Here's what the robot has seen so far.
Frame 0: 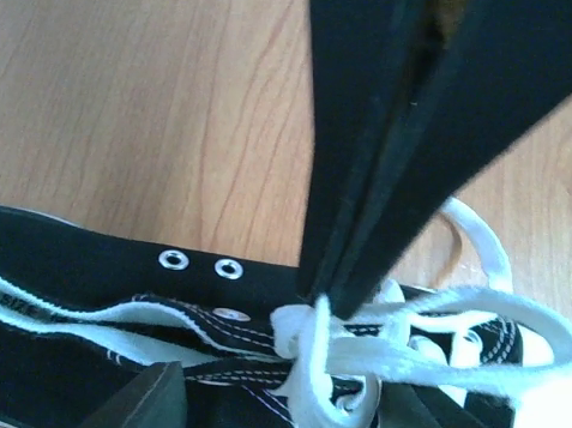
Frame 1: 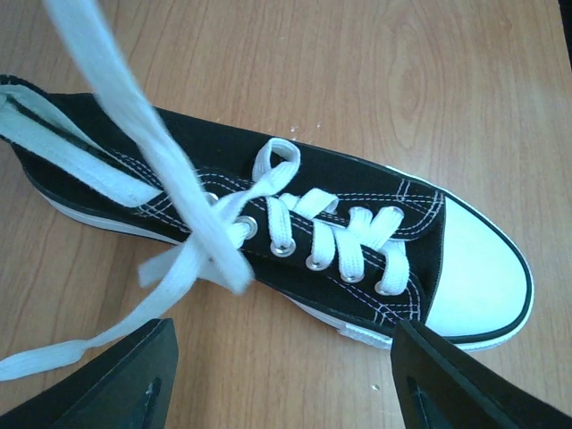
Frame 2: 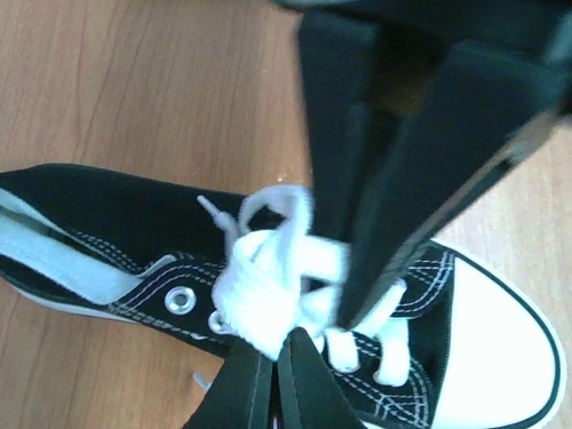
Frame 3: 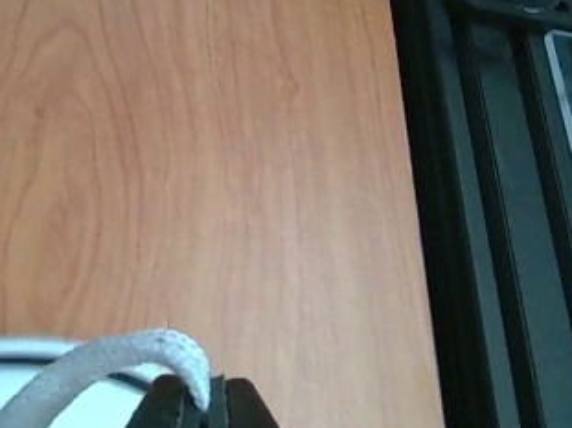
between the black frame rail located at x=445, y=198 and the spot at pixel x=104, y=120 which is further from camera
The black frame rail located at x=445, y=198.
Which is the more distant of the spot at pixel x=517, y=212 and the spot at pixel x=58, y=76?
The spot at pixel x=517, y=212.
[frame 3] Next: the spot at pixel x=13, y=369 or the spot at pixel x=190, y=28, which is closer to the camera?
The spot at pixel x=13, y=369.
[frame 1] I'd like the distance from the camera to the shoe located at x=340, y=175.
17.6 centimeters.
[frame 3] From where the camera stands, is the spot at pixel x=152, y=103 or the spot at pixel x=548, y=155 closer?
The spot at pixel x=152, y=103.
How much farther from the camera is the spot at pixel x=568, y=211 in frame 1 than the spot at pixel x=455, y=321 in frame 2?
4.2 centimeters.
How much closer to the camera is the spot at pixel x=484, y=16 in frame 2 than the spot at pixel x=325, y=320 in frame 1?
8.9 centimeters.
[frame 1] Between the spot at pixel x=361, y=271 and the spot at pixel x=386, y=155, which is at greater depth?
The spot at pixel x=386, y=155.
